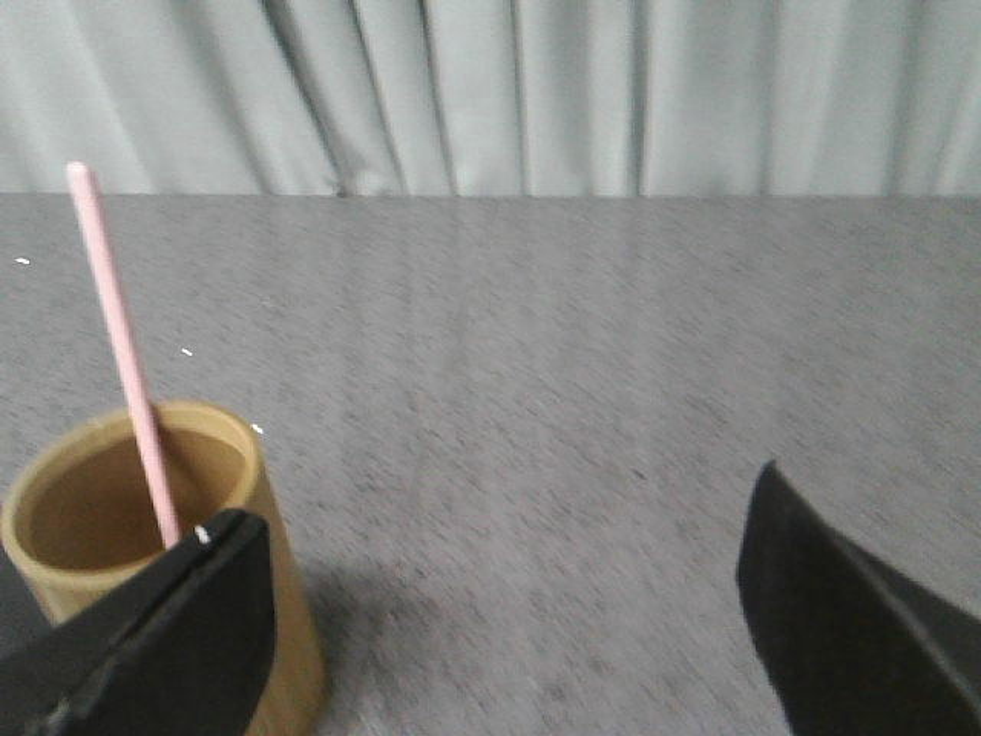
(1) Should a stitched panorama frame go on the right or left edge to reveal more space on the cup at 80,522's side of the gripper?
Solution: Left.
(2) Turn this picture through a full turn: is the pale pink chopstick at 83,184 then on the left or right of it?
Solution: Left.
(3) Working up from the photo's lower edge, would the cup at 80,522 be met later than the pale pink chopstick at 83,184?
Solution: No.
